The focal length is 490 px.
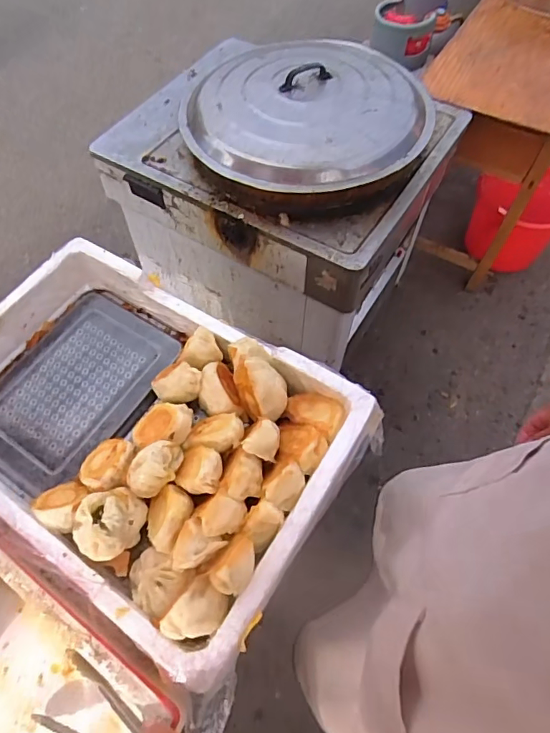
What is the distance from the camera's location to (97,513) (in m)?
0.623

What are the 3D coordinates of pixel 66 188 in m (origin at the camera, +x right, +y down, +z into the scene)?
(-0.891, -0.765, 2.009)

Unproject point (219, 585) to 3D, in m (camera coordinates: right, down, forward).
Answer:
(-0.064, 0.242, 0.571)

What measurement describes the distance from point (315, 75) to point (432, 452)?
1086 mm

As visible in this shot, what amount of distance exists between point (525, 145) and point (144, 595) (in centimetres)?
140.6

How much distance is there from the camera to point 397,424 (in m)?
1.641

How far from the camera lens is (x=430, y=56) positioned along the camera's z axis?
162.3 centimetres

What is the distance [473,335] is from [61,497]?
4.829 ft

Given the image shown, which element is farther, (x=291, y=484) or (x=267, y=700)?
(x=267, y=700)

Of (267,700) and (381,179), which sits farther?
(267,700)

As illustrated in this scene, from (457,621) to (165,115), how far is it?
130.2 cm

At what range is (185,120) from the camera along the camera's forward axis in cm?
110.0

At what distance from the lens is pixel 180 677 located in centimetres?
54.4

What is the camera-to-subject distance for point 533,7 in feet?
5.095

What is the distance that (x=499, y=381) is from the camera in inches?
64.95

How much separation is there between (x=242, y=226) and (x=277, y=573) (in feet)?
2.354

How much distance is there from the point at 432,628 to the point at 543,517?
0.515 feet

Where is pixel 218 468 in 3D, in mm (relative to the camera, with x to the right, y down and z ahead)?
(-76, 132, 658)

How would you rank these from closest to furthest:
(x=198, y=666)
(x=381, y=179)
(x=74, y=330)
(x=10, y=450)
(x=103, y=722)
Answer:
(x=198, y=666) < (x=103, y=722) < (x=10, y=450) < (x=74, y=330) < (x=381, y=179)

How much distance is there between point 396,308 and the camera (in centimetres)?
174.2

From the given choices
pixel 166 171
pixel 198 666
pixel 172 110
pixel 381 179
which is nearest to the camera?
pixel 198 666

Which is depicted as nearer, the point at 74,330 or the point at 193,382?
the point at 193,382

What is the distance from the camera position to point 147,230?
52.58 inches
